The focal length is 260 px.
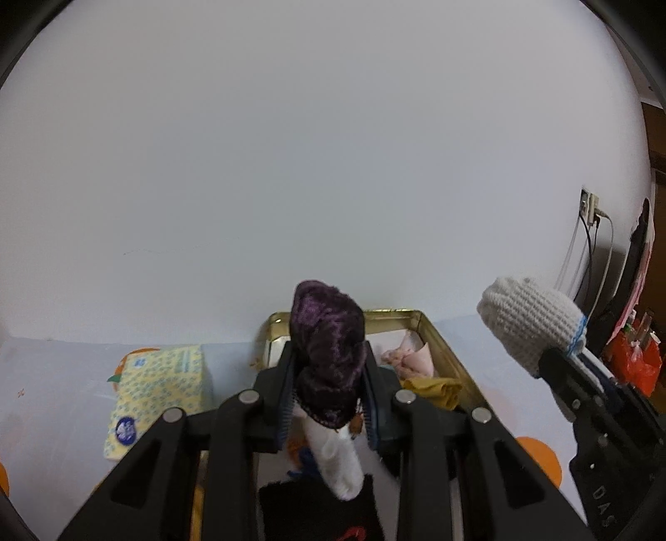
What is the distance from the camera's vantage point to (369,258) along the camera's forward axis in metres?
0.305

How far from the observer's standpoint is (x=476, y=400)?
198 millimetres

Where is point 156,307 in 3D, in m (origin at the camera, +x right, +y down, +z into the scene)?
(-0.223, 0.035, 0.283)

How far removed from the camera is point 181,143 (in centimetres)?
20.1

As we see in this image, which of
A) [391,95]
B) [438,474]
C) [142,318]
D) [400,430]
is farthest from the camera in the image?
[142,318]

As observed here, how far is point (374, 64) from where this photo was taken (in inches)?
7.59

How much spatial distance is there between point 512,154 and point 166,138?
1.452 ft

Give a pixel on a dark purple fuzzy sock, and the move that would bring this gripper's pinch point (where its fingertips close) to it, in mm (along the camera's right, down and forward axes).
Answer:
(327, 333), offset (1, -17, -47)

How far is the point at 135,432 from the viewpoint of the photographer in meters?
0.132

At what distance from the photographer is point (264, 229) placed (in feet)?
0.884

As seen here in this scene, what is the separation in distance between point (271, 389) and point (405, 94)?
29.7 cm

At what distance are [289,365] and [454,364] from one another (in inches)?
8.46

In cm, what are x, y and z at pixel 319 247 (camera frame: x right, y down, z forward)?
(-0.8, -3.7, 28.9)

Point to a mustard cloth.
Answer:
[435,389]

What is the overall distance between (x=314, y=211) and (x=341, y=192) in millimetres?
37

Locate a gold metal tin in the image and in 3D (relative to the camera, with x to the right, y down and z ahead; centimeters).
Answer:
[441,346], at (13.1, 7.4, 26.2)

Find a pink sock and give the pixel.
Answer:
[410,356]

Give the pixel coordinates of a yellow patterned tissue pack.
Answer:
(160, 387)

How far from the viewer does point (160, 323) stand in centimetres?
29.5

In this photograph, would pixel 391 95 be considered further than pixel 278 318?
No

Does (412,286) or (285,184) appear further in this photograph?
(412,286)

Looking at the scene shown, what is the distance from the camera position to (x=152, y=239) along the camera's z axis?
242 mm
